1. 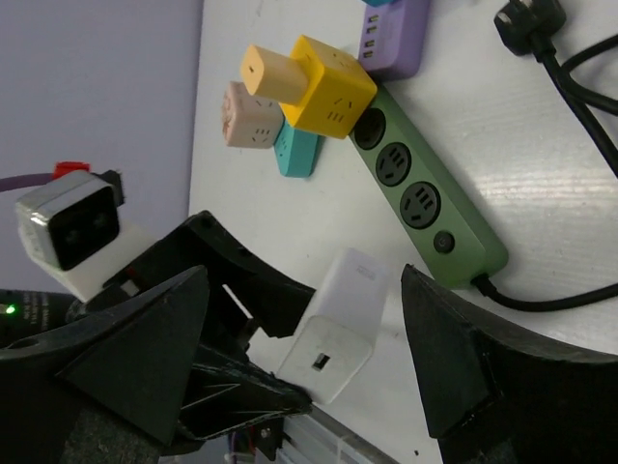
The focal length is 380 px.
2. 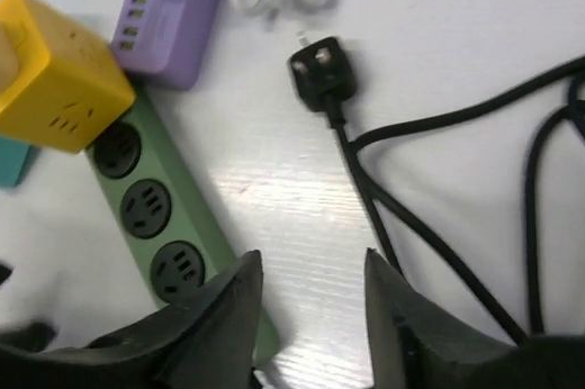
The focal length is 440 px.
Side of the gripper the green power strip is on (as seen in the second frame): left
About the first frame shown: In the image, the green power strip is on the right.
